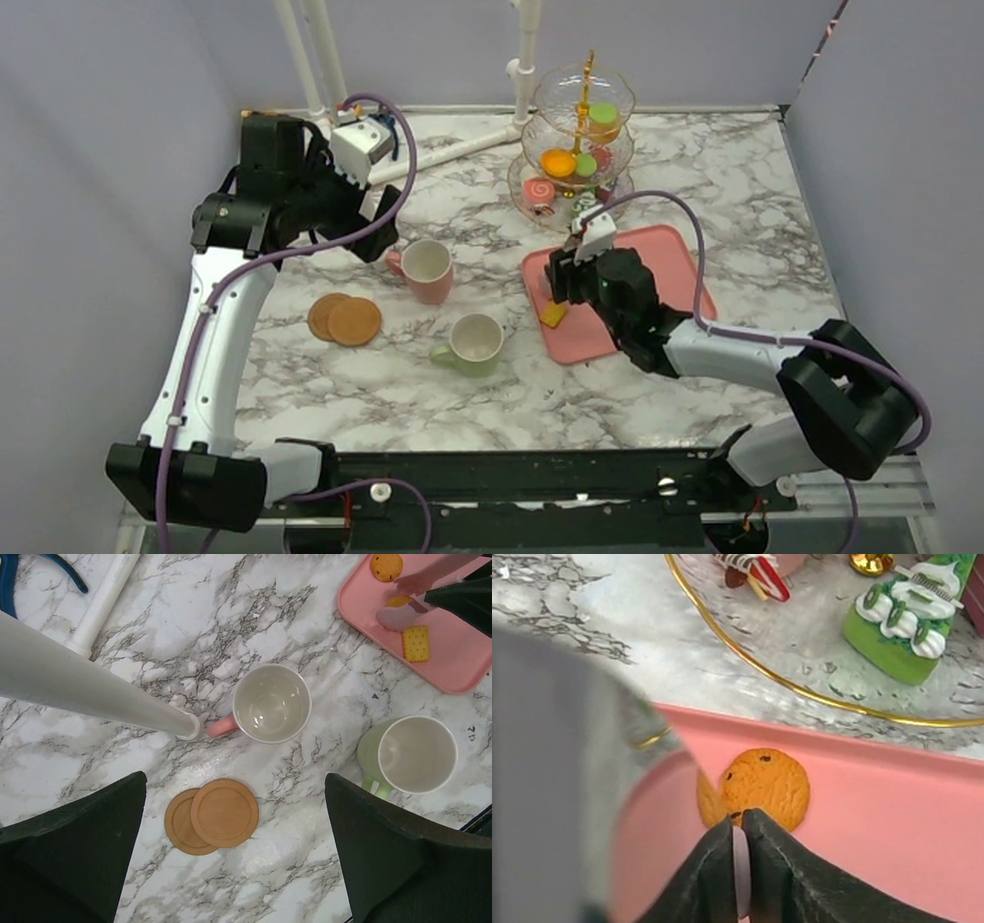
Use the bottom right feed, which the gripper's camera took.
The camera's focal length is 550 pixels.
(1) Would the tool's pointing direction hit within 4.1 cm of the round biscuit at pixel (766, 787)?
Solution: no
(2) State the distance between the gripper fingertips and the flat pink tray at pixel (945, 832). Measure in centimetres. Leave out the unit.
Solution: 16.8
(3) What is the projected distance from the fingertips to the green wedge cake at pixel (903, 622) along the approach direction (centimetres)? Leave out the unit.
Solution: 12.2
